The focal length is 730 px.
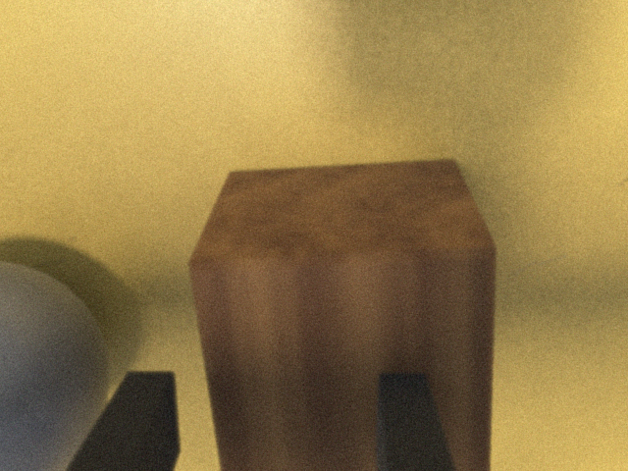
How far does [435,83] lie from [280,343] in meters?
0.055

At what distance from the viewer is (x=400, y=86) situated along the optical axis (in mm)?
128

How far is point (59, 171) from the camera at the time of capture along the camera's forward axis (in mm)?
136

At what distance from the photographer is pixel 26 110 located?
13.2 cm

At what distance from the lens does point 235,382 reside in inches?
4.09

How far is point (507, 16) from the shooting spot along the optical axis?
0.122 meters

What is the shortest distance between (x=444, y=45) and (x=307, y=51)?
0.077ft

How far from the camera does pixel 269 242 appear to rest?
0.335 ft

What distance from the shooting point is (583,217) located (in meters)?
0.136

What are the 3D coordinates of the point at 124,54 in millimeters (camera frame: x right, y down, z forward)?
(-33, -31, 127)

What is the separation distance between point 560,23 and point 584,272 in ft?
0.158

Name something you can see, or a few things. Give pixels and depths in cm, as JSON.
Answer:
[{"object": "ball", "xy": [9, 369], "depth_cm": 11.2}, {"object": "cube", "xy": [342, 311], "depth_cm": 9.9}]

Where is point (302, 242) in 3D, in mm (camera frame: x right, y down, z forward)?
(-2, 1, 101)

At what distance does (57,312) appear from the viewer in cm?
12.2
